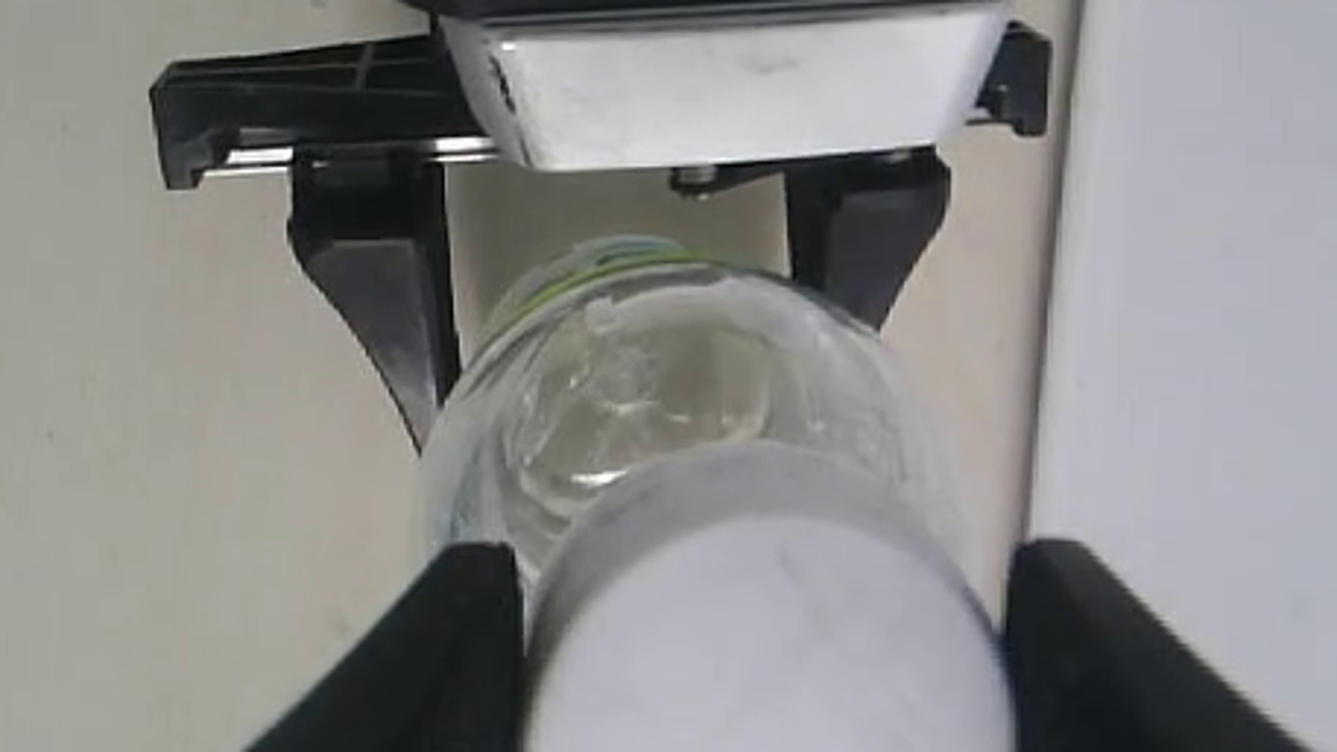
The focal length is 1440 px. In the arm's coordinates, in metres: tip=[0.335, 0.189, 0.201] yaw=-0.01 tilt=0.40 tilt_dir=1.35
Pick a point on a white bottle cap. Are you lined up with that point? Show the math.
White bottle cap: at (744, 665)
Spot straight below the gripper: (655, 421)
Error right in the picture ~ -0.004 m
Error up in the picture ~ 0.004 m
Picture right, in the arm's axes = (cos(yaw), sin(yaw)) = (cos(-0.01), sin(-0.01)) = (1.000, -0.010)
Picture up, in the arm's axes = (-sin(yaw), cos(yaw)) = (0.010, 1.000)
Move = error right * picture right + error up * picture up = -0.004 * (1.000, -0.010) + 0.004 * (0.010, 1.000) = (-0.004, 0.004) m
Target = tip + move = (0.335, 0.189) + (-0.004, 0.004) = (0.331, 0.193) m
Distance to move = sqrt((-0.004)**2 + 0.004**2) = 0.006 m
Lined up (within 0.02 m)? 0.006 < 0.02, so yes
